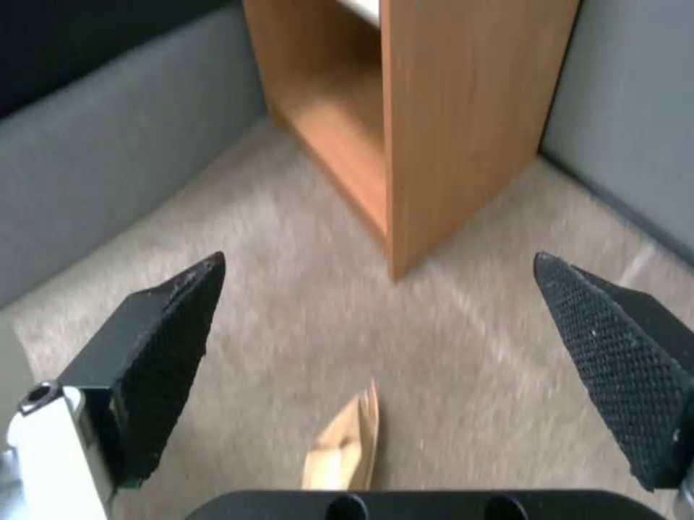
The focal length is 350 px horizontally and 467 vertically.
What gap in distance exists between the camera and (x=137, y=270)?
0.549 m

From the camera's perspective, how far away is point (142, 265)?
0.553 m

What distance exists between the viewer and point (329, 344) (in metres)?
0.459

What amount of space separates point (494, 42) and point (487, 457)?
33.4cm

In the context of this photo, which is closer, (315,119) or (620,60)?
(620,60)

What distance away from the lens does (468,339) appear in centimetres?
44.1

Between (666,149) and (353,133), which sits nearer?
(666,149)

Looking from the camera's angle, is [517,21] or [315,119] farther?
[315,119]

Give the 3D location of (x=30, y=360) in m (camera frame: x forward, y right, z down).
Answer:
(0.485, -0.439, 0.106)

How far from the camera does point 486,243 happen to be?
0.511 meters

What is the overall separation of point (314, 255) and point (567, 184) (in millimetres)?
402

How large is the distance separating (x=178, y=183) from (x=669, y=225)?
0.754m

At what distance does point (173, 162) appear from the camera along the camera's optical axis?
0.615m

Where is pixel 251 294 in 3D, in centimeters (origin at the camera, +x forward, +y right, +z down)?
(51.1, -13.9, 3.9)

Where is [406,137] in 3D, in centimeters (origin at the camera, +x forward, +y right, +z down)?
(36.8, 6.2, -9.5)

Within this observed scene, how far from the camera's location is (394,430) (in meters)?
0.395

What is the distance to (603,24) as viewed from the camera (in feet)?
1.414

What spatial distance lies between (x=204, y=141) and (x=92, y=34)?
0.642 feet

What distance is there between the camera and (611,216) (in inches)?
20.09

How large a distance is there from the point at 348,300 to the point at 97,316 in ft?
1.213

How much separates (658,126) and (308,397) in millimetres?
494
